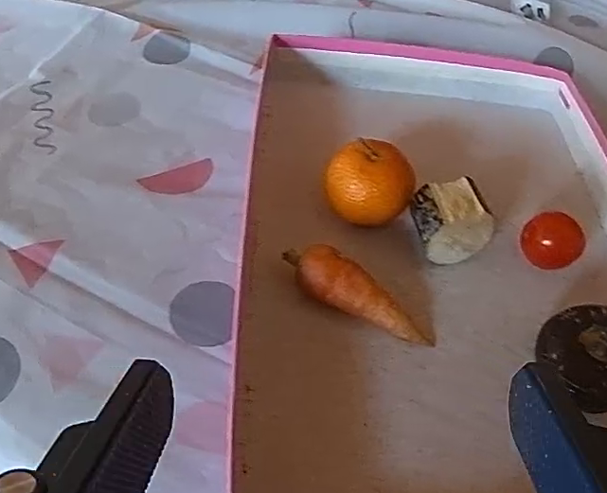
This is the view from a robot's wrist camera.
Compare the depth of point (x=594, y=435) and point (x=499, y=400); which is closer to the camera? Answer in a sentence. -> In this photo, of point (x=594, y=435) and point (x=499, y=400), the one closer to the camera is point (x=594, y=435).
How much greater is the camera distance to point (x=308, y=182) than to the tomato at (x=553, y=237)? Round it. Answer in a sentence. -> From the camera, point (x=308, y=182) is more distant than the tomato at (x=553, y=237) by 4 centimeters.
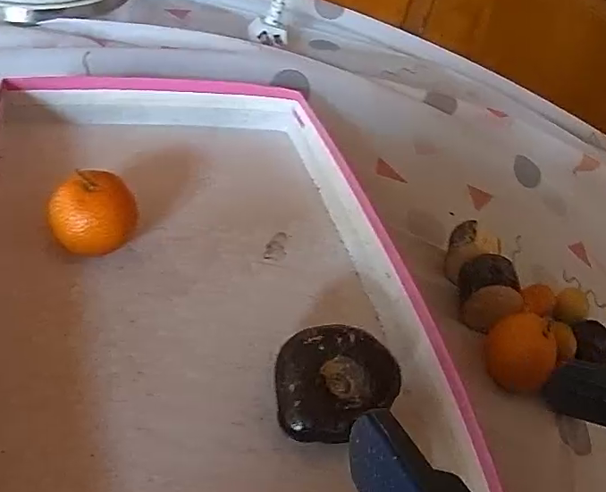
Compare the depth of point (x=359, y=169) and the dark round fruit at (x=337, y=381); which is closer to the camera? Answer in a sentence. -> In this photo, of point (x=359, y=169) and the dark round fruit at (x=337, y=381), the one closer to the camera is the dark round fruit at (x=337, y=381).
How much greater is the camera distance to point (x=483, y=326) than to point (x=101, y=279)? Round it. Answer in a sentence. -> From the camera, point (x=483, y=326) is more distant than point (x=101, y=279) by 6 centimeters.
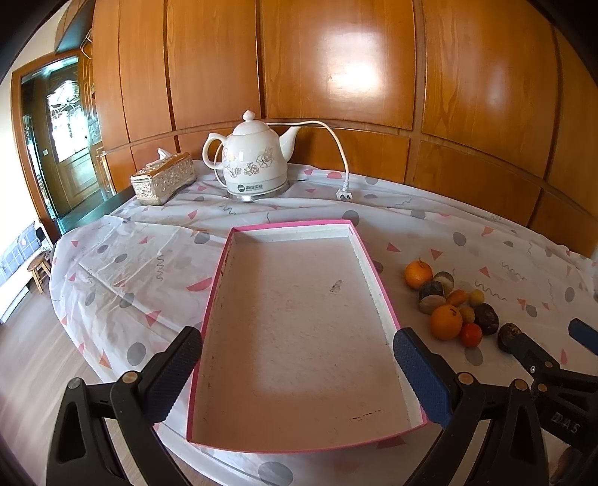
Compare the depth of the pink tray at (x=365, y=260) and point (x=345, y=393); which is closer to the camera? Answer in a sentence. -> In this photo, of the pink tray at (x=365, y=260) and point (x=345, y=393), the one closer to the camera is point (x=345, y=393).
